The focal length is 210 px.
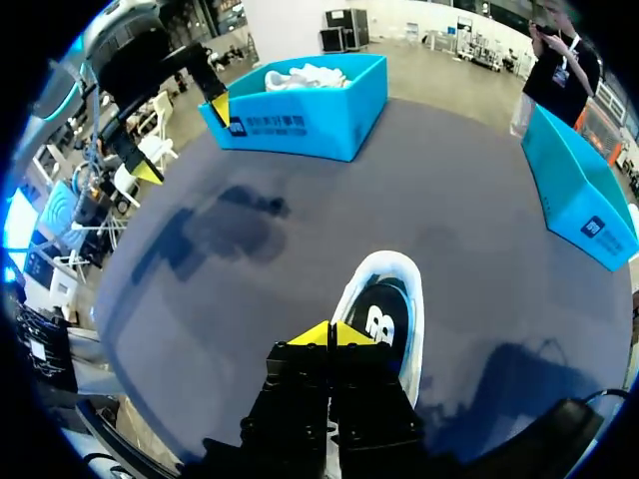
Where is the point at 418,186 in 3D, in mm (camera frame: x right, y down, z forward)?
(139, -96, 313)

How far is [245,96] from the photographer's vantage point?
0.946 feet

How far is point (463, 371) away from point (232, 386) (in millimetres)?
292

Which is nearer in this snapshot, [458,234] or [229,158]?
[458,234]

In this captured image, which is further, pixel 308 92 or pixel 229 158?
pixel 229 158

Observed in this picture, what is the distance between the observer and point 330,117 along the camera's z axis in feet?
0.925

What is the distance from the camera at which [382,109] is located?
0.442 metres

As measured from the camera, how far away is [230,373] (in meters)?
0.215

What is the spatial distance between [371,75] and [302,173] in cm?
23.9

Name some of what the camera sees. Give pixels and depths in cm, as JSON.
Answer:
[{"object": "dark insole", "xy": [384, 325], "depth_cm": 16.0}]

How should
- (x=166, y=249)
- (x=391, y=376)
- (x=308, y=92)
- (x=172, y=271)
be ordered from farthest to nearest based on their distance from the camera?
(x=166, y=249) > (x=172, y=271) > (x=308, y=92) > (x=391, y=376)

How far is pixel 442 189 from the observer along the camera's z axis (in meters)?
0.305

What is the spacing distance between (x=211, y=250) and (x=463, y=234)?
0.396m

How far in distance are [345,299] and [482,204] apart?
29.1 centimetres

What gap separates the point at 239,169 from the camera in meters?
0.396

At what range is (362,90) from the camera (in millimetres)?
284

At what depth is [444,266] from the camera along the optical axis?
248mm

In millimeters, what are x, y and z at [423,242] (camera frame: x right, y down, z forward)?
(122, -3, 267)
